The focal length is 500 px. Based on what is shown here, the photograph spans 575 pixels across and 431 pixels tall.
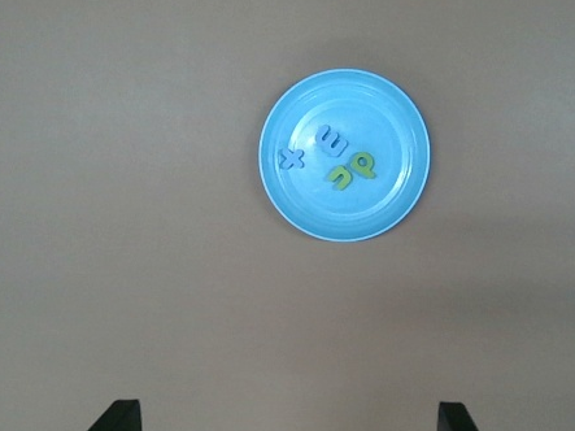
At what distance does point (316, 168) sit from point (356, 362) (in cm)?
25.5

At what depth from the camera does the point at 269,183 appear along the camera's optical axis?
0.60m

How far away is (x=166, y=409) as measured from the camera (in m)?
0.67

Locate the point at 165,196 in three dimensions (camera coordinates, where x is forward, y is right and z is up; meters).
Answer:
(0.639, -0.151, 0.023)

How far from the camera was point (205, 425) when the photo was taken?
0.67 m

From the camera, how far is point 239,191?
629mm

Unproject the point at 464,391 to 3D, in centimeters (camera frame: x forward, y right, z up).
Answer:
(62.9, 22.9, -22.9)

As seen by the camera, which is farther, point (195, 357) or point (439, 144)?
point (195, 357)

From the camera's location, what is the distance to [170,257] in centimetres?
64.8

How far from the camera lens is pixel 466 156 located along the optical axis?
0.60 m

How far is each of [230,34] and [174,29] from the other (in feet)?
0.22

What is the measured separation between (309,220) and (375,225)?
8.0 cm

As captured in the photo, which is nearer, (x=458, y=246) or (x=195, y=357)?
(x=458, y=246)

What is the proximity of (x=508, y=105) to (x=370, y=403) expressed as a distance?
16.16 inches

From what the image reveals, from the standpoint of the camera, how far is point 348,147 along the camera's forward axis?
1.978 feet

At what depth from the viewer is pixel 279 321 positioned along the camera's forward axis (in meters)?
0.64

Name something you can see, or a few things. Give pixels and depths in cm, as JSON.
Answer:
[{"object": "blue plate", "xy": [343, 209], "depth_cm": 61.2}]
